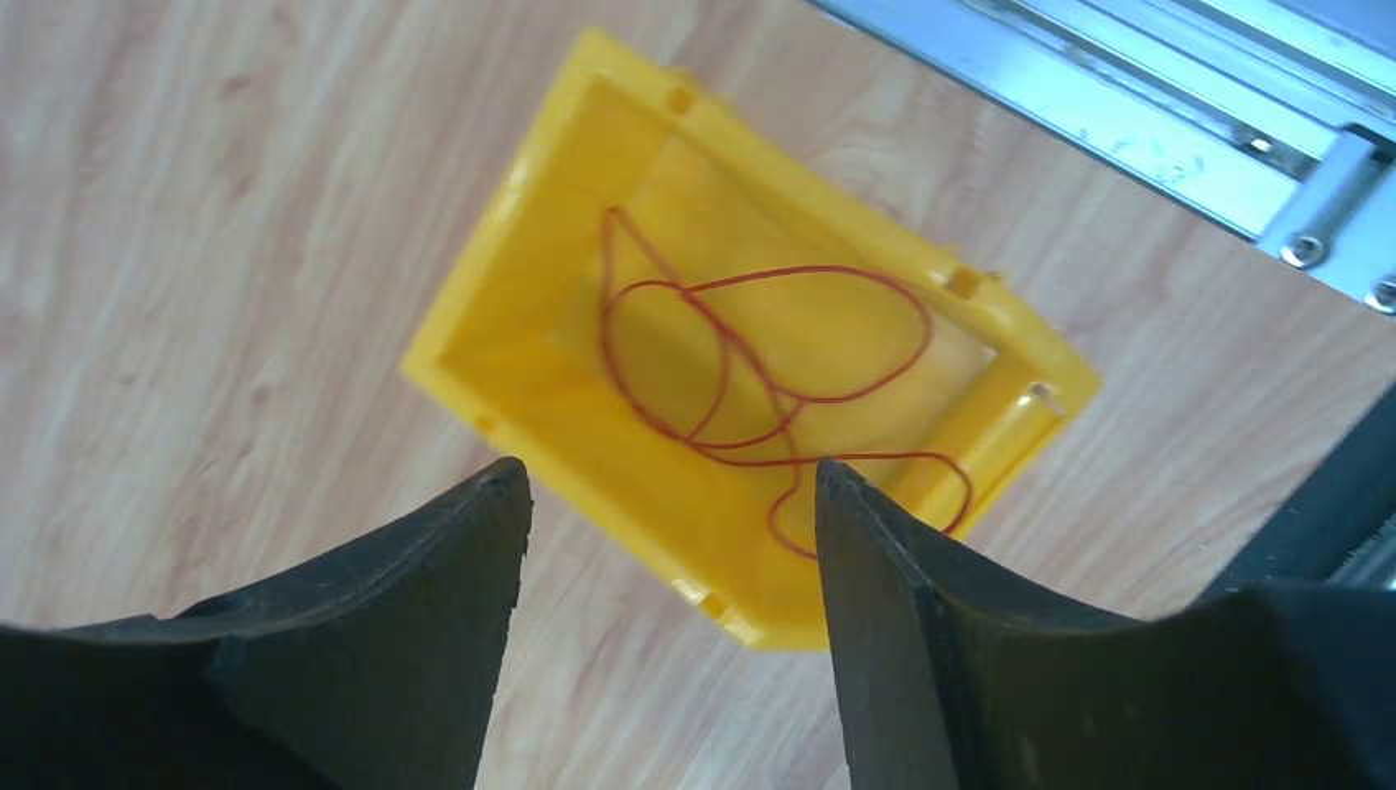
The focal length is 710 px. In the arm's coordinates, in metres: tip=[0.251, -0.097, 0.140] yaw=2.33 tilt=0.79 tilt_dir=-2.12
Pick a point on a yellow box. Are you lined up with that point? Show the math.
Yellow box: at (647, 188)
Going straight down, the gripper lands at: (764, 398)
Gap right in the image ≈ -0.045 m
Gap up in the image ≈ 0.079 m
Image right, in the arm's axes = (cos(yaw), sin(yaw)) = (cos(2.33), sin(2.33)) = (-0.688, 0.725)
Image up, in the arm's axes = (-sin(yaw), cos(yaw)) = (-0.725, -0.688)
Move = gap right × image right + gap up × image up = -0.045 × (-0.688, 0.725) + 0.079 × (-0.725, -0.688) = (-0.026, -0.087) m
Goal = tip + move = (0.251, -0.097) + (-0.026, -0.087) = (0.225, -0.184) m
Length of the move = √((-0.026)² + (-0.087)²) = 0.091 m
Lined up (within 0.02 m)? 0.091 ≥ 0.02, so no
